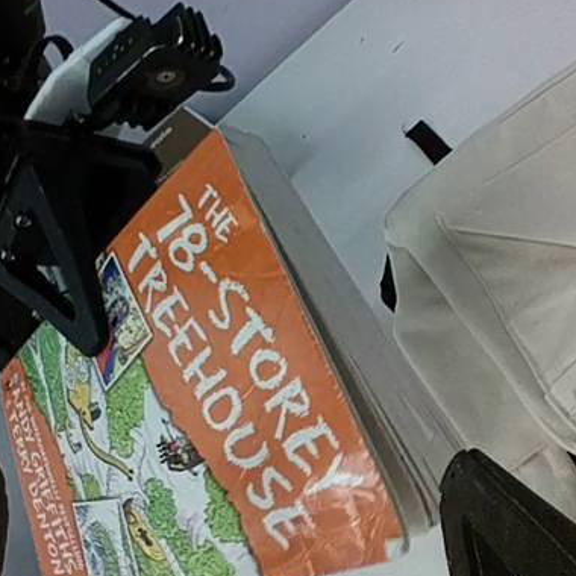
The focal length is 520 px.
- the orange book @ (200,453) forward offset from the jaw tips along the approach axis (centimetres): 4
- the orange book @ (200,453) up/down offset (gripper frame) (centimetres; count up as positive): -4
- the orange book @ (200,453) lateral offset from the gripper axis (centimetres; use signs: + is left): 1
